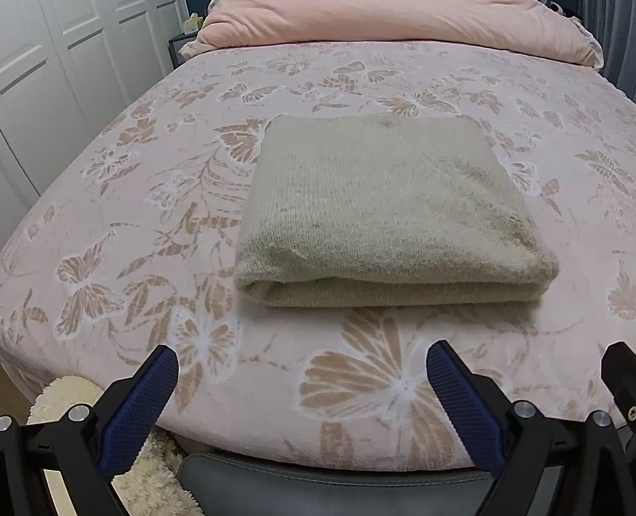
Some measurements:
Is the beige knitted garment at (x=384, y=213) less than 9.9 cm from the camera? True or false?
false
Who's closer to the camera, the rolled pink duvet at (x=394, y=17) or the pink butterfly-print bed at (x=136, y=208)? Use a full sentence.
Between the rolled pink duvet at (x=394, y=17) and the pink butterfly-print bed at (x=136, y=208), the one that comes first in depth is the pink butterfly-print bed.
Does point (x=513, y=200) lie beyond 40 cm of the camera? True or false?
false
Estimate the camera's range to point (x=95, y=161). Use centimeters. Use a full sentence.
The camera depth at point (x=95, y=161) is 44.4 cm.
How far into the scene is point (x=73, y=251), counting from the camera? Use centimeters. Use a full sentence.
Looking through the camera, point (x=73, y=251) is about 30.5 cm away.
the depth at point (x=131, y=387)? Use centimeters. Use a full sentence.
From where the picture was taken, point (x=131, y=387) is about 7.7 cm away.
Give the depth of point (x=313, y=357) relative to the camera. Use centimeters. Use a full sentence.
By my estimate, point (x=313, y=357) is 22.4 cm from the camera.
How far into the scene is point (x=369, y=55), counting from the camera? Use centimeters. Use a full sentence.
The distance from the camera to point (x=369, y=55) is 70.6 cm.
